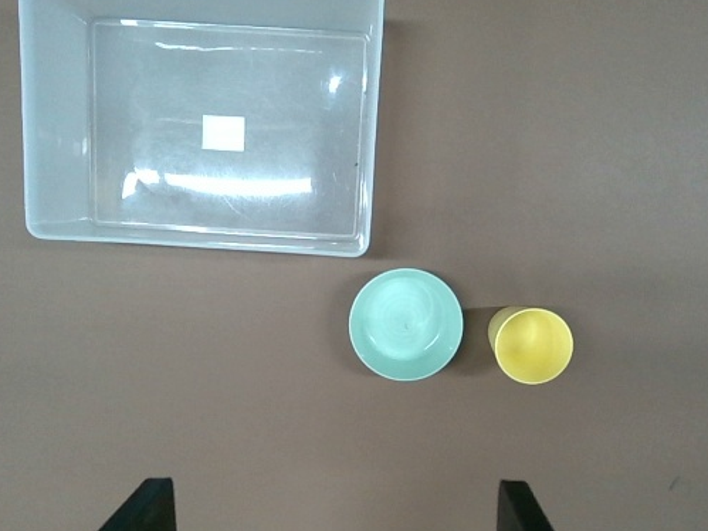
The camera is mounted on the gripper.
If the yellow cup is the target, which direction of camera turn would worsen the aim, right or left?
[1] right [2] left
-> [2]
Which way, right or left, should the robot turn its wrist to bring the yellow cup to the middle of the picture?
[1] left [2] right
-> [2]
